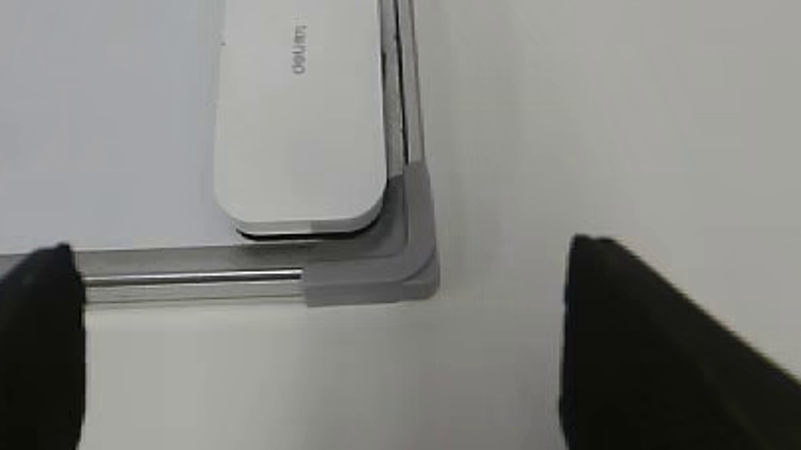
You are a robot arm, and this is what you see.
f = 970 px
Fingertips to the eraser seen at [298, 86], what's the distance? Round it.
27 cm.
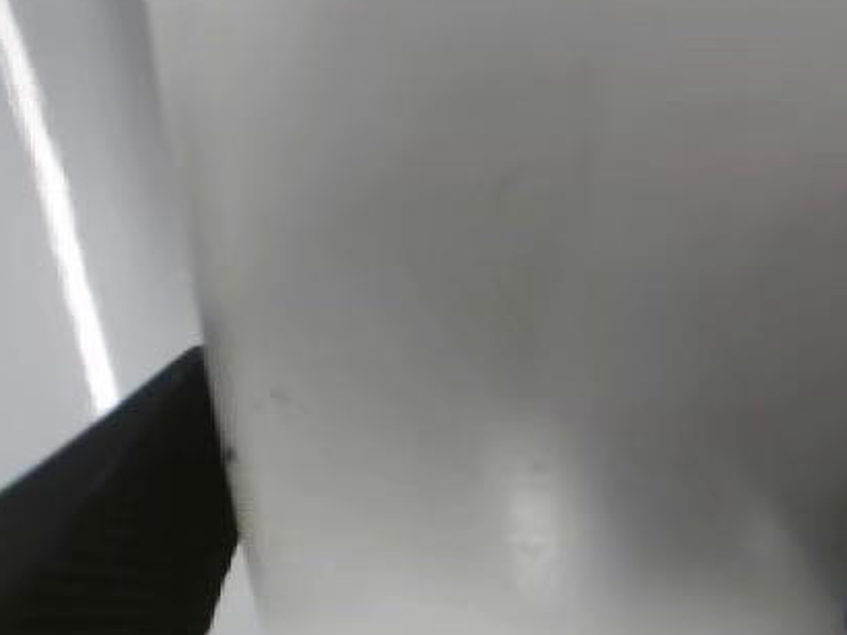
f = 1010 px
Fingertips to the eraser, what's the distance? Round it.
4 cm.
